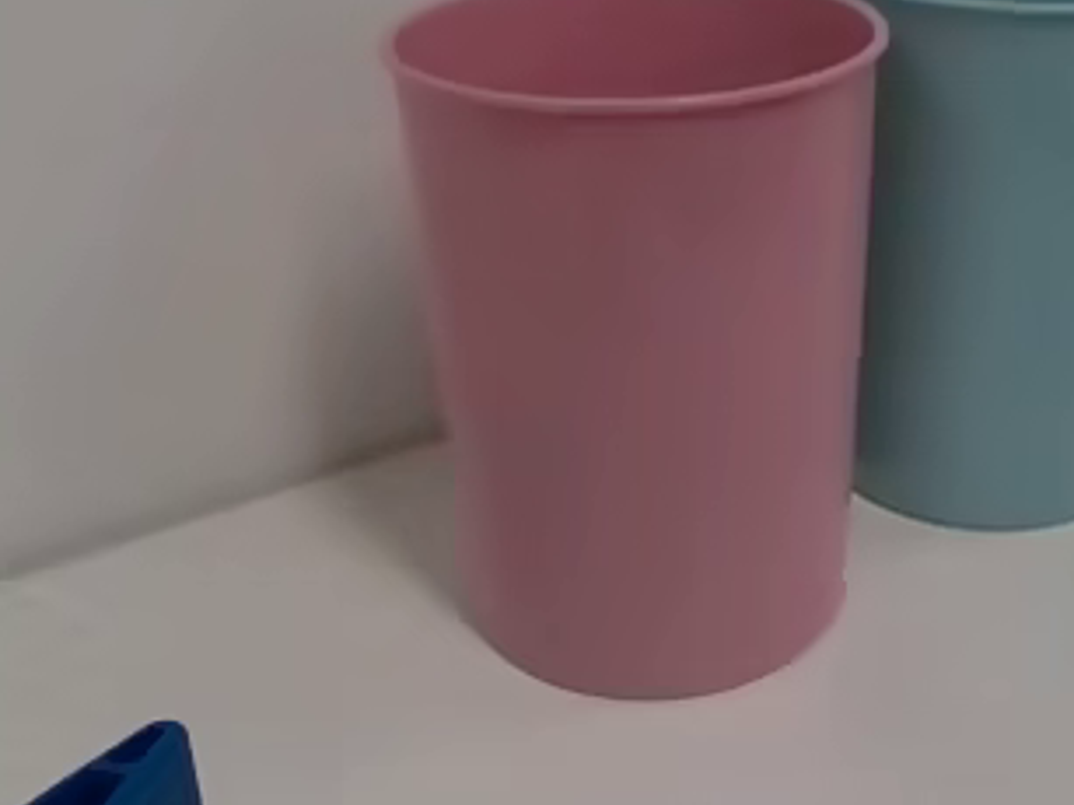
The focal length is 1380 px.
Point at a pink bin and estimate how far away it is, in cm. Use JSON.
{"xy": [645, 267], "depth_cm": 40.9}
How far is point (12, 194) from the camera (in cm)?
50.5
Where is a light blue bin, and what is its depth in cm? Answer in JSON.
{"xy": [1033, 134], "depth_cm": 49.6}
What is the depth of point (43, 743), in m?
0.478
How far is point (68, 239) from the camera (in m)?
0.523
